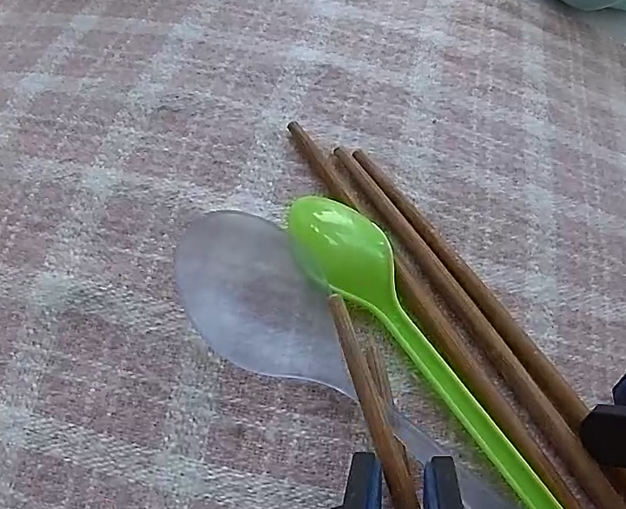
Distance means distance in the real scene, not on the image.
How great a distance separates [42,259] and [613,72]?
272 millimetres

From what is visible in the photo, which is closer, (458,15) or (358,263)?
(358,263)

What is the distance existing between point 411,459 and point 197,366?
61mm

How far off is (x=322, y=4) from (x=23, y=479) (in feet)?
0.69

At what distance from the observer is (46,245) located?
0.485ft

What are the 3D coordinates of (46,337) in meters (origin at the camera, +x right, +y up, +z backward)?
(-0.075, -0.020, -0.134)

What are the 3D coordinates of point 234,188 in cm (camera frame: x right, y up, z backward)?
(-2.5, 2.1, -16.6)

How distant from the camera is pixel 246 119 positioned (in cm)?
18.0

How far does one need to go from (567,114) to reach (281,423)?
179 millimetres

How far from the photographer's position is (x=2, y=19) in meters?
0.20

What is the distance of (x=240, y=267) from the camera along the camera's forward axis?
15.2 centimetres

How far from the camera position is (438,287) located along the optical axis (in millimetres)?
156

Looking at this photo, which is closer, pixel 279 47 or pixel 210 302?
pixel 210 302

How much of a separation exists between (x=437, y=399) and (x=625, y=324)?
3.17 inches

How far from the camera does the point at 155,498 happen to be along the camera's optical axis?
11.8 centimetres

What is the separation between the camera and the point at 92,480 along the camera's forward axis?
0.386 feet

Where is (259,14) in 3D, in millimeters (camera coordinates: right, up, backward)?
(-26, 102, -211)

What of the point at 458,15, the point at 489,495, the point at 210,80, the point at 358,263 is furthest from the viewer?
the point at 458,15

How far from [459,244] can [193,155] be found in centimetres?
9.1

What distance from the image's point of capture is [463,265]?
0.523 feet

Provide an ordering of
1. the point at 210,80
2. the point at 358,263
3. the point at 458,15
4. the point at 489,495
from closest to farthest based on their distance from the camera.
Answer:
the point at 489,495
the point at 358,263
the point at 210,80
the point at 458,15

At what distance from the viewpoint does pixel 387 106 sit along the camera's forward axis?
19.3 cm

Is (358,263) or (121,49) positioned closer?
(358,263)
